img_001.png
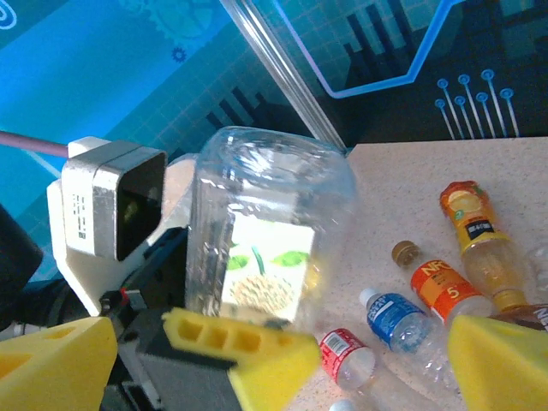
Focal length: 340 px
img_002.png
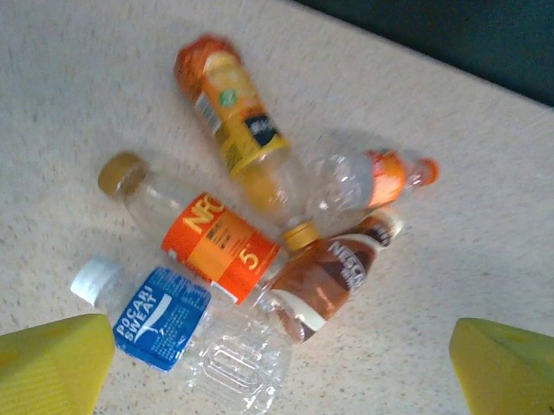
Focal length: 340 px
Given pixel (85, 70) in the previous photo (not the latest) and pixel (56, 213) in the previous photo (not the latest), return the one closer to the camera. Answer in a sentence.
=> It looks like pixel (56, 213) in the previous photo (not the latest) is nearer.
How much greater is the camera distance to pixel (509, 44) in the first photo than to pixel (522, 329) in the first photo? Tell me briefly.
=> About 0.390 m further away.
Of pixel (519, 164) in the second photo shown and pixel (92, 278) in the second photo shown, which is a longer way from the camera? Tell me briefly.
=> I'd go with pixel (519, 164) in the second photo shown.
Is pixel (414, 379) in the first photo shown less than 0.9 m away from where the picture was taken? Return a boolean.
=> True
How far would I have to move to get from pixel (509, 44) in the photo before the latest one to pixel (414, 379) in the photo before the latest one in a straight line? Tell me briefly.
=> About 0.473 m.
